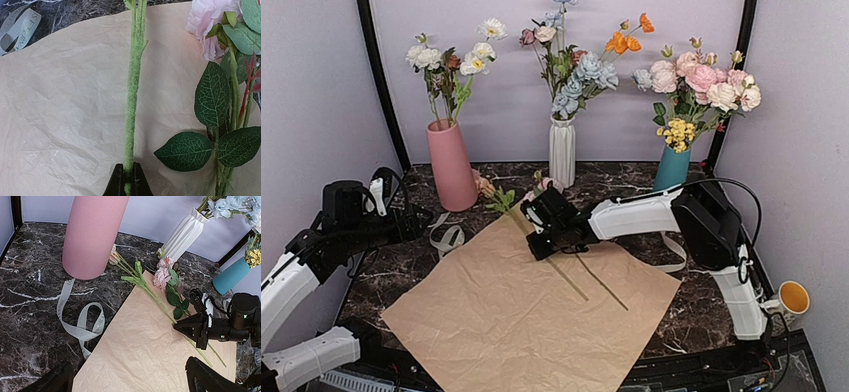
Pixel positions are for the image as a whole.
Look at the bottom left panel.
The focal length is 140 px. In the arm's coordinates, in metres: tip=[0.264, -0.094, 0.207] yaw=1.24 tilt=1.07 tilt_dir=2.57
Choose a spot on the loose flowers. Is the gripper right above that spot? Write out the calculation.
Loose flowers: pixel (162, 275)
Spot straight below the gripper: (91, 373)
Gap right in the image ≈ 0.170 m
Gap up in the image ≈ 0.265 m
Image right, in the arm's axes = (cos(yaw), sin(yaw)) = (cos(1.24), sin(1.24)) = (0.325, 0.946)
Image up, in the arm's axes = (-sin(yaw), cos(yaw)) = (-0.946, 0.325)
Move = gap right × image right + gap up × image up = 0.170 × (0.325, 0.946) + 0.265 × (-0.946, 0.325) = (-0.195, 0.247) m
New position = tip + move = (0.264, -0.094) + (-0.195, 0.247) = (0.069, 0.153) m
Length of the move = √((-0.195)² + 0.247²) = 0.315 m
Lined up (within 0.02 m)? 0.315 ≥ 0.02, so no
